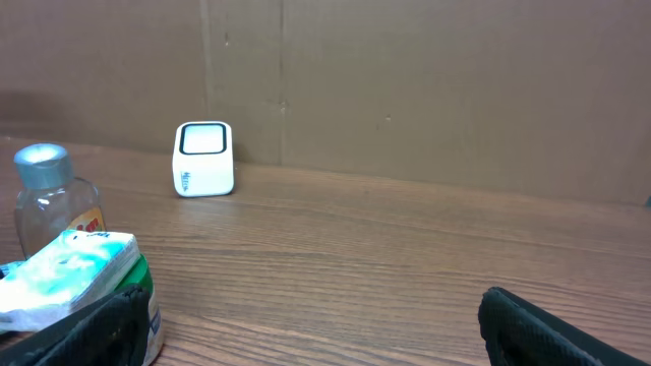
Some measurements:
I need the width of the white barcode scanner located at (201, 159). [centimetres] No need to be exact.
9 centimetres
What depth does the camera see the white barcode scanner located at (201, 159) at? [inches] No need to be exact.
20 inches
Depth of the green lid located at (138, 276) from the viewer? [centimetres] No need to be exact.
24 centimetres
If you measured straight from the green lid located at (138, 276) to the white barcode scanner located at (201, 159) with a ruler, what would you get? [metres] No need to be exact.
0.29 metres
